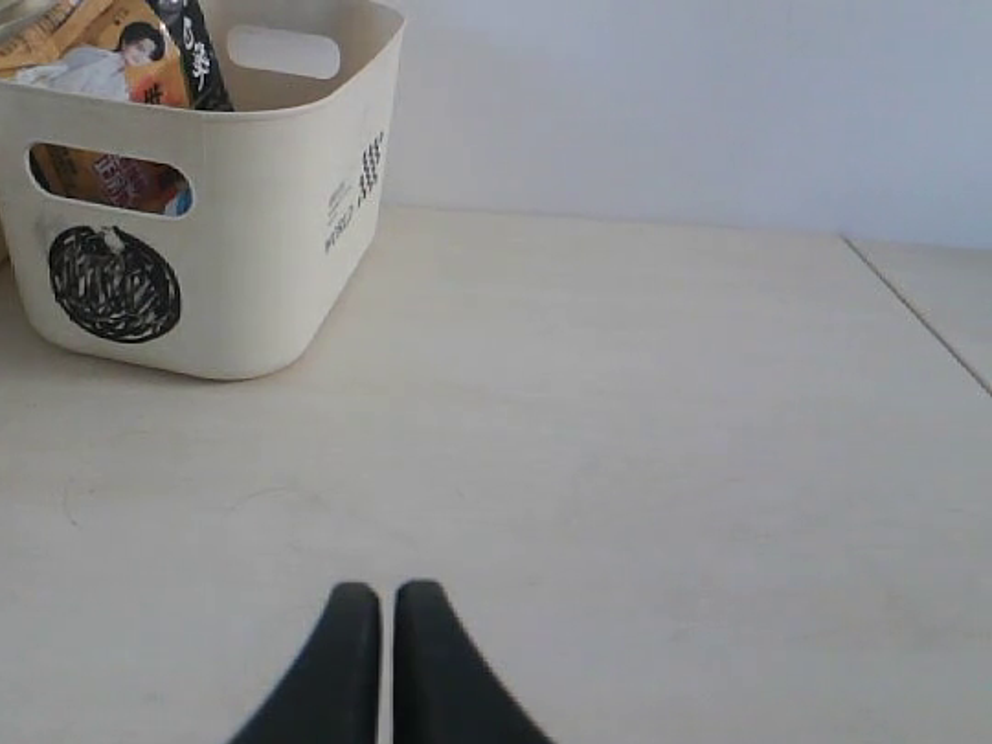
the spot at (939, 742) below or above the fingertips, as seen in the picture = Below.
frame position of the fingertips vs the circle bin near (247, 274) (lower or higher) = Lower.
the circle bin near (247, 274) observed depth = 16.6 inches.
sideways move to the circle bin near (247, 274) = Left by 2.7 inches.
